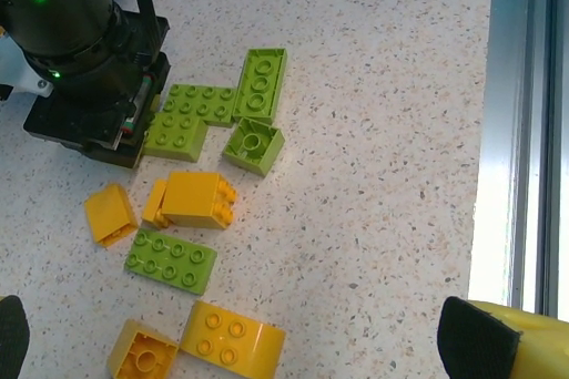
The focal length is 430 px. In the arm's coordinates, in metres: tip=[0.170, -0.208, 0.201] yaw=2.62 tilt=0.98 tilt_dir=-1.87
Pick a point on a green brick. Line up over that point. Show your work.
Green brick: at (165, 258)
Going straight down, the gripper lands at: (334, 361)
Error right in the image ≈ -0.110 m
Error up in the image ≈ 0.067 m
Image right, in the arm's axes = (cos(yaw), sin(yaw)) = (cos(2.62), sin(2.62)) = (-0.867, 0.498)
Image up, in the arm's axes = (-sin(yaw), cos(yaw)) = (-0.498, -0.867)
Move = error right × image right + error up × image up = -0.110 × (-0.867, 0.498) + 0.067 × (-0.498, -0.867) = (0.062, -0.113) m
Target = tip + move = (0.170, -0.208) + (0.062, -0.113) = (0.232, -0.321) m
Distance to move = √(0.062² + (-0.113)²) = 0.129 m
Lined up already (within 0.02 m)? 0.129 ≥ 0.02, so no
